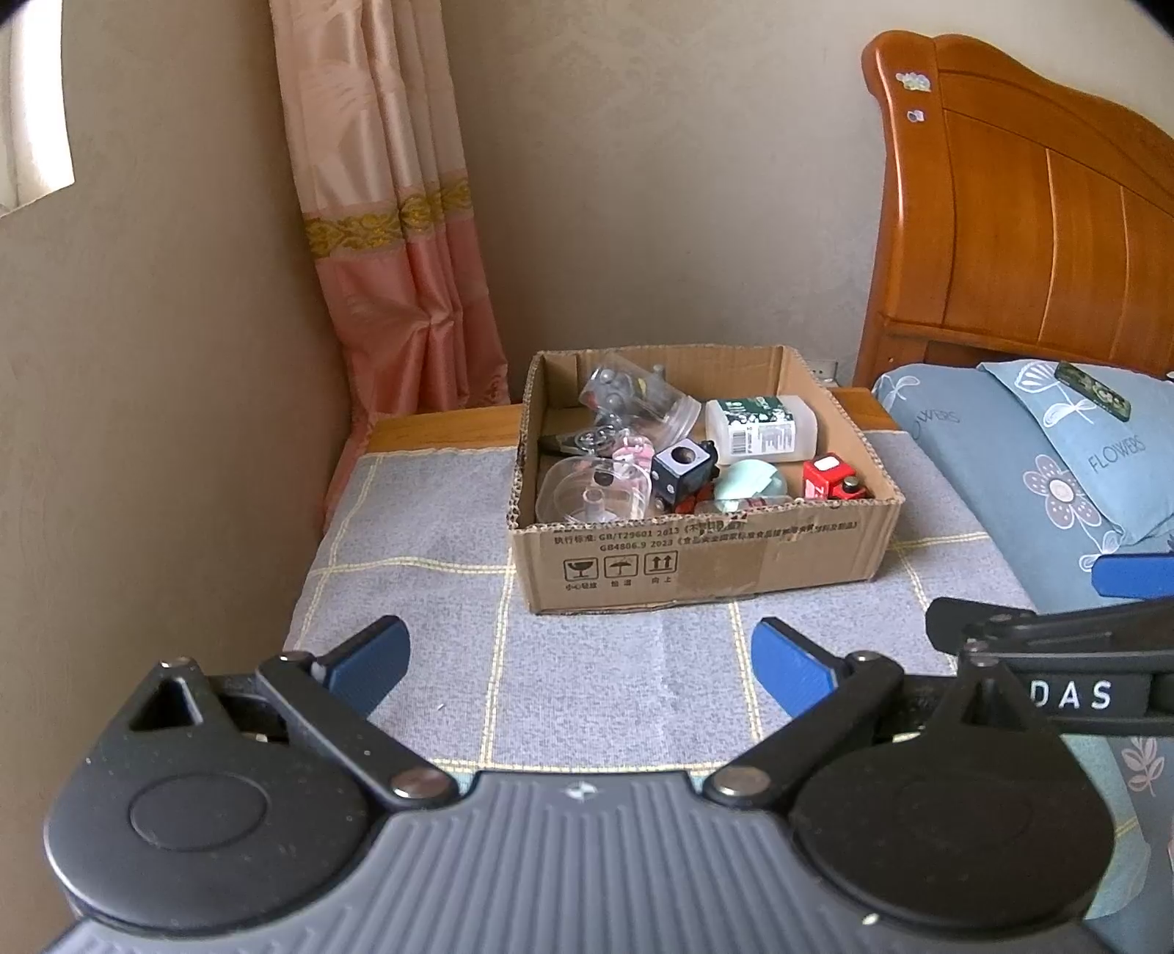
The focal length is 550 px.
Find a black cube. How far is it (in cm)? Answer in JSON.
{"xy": [683, 467], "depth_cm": 36.1}
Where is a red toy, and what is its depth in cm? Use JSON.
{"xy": [830, 478], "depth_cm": 34.6}
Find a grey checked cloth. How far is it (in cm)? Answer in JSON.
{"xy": [588, 690], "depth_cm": 30.8}
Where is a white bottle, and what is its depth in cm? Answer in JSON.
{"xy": [760, 430], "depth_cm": 40.6}
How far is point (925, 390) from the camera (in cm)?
74.1
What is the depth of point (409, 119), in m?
0.560
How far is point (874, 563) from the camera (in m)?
0.337
